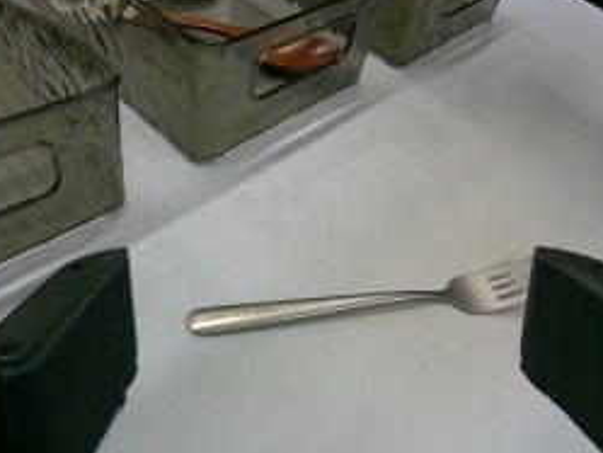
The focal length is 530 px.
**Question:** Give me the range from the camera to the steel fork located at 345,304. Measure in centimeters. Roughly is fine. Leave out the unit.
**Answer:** 25

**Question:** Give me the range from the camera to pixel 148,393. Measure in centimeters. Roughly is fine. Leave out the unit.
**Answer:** 21

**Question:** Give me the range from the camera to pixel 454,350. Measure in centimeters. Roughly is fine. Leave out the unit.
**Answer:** 25

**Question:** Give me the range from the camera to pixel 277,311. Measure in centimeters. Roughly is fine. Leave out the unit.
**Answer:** 24

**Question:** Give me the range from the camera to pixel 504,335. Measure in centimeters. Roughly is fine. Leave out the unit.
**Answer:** 26

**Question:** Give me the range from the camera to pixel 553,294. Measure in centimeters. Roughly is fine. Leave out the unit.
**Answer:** 9

